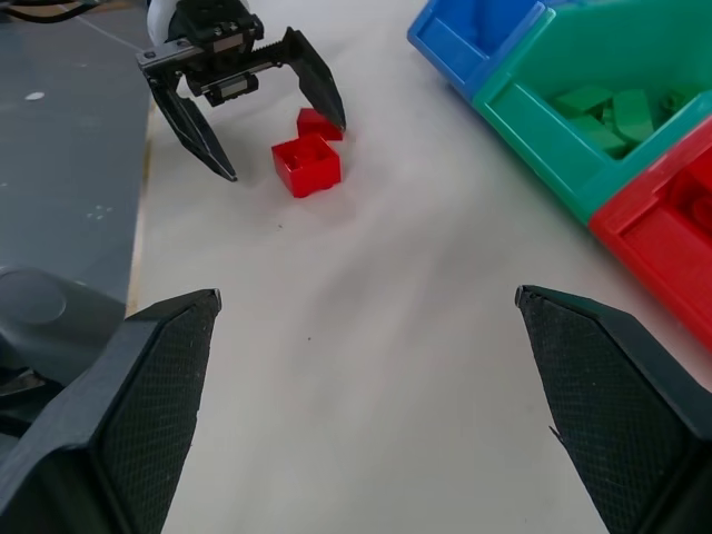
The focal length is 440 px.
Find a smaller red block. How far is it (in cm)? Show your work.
Position in the image: (309, 122)
Edge pixels: (297, 121), (335, 126)
Size in the image = sqrt((335 - 297)^2 + (126 - 121)^2) = 38 px
Real size: about 2.6 cm
Distance = focal length * real size / size in the image = 440 * 2.6 / 38 = 30.1 cm
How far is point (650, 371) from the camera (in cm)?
6.4
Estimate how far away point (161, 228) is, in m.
0.269
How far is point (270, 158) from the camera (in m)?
0.313
